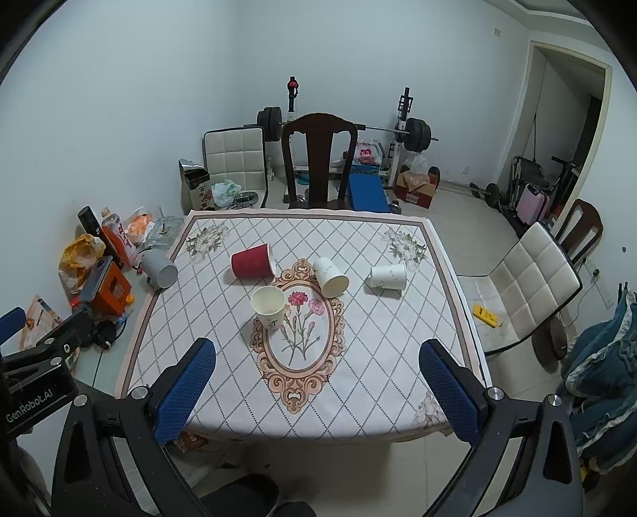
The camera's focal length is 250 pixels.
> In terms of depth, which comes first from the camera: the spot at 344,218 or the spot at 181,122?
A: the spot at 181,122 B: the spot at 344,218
B
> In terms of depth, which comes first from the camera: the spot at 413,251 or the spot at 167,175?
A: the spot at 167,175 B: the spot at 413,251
B
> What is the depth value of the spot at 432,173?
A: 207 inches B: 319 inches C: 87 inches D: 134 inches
C
